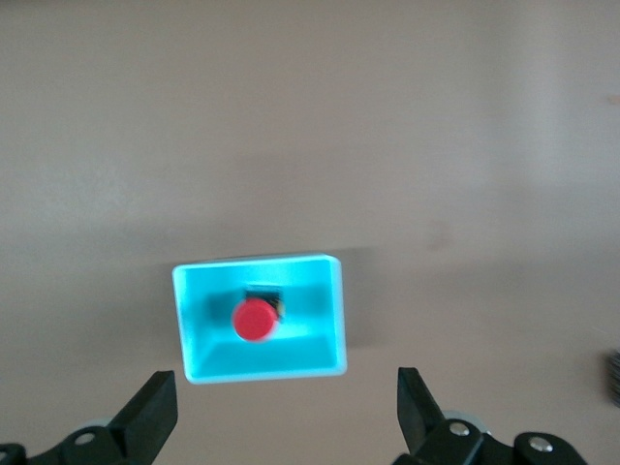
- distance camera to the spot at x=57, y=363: 15.9 in
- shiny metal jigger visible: N
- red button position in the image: x=255, y=320
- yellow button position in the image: can't see any yellow button
